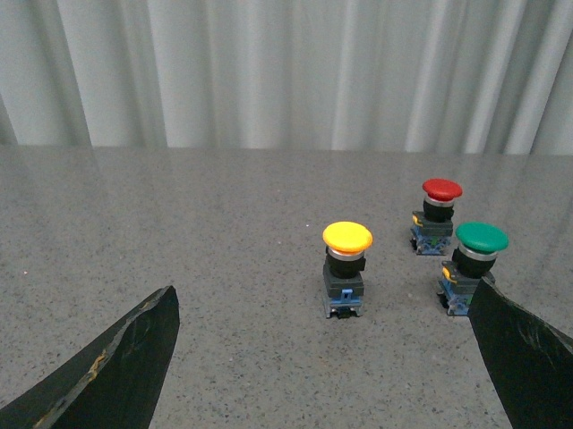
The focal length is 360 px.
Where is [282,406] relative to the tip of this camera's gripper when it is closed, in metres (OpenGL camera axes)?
(-0.011, -0.101, -0.131)

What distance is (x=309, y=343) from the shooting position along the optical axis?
278 millimetres

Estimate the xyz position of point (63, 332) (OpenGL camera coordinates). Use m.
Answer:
(-0.180, -0.091, -0.285)

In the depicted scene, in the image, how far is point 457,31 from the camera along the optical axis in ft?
1.964

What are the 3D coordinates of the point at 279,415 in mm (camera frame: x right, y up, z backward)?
(-4, -125, -227)

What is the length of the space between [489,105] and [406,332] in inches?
21.23

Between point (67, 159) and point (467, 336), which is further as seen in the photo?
point (67, 159)

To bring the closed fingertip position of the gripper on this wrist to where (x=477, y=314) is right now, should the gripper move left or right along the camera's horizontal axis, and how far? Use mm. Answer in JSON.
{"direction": "right", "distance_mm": 44}

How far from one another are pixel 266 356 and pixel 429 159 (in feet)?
1.701

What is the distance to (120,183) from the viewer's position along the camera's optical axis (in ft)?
1.787

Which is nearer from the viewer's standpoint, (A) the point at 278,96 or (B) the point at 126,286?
(B) the point at 126,286

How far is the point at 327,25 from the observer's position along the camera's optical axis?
59.2cm

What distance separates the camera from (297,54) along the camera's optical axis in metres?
0.617

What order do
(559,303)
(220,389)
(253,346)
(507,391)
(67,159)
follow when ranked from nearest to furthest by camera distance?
(507,391) < (220,389) < (253,346) < (559,303) < (67,159)

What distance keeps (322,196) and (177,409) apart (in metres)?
0.342

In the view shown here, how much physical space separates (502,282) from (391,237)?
0.120 metres

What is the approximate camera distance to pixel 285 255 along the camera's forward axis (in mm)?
381

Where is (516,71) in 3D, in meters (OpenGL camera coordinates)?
(0.411, 0.266, -0.632)

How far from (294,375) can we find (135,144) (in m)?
0.606

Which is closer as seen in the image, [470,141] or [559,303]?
[559,303]

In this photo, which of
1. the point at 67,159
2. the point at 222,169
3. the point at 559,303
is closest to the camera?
the point at 559,303

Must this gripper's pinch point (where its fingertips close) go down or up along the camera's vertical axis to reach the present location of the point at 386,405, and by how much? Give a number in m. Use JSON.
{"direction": "down", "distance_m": 0.101}

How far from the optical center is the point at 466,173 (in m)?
0.590

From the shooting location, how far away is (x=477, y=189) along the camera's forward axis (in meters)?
0.536

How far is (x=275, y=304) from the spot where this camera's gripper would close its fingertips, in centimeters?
22.2

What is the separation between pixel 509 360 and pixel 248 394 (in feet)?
0.634

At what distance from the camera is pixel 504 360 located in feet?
0.282
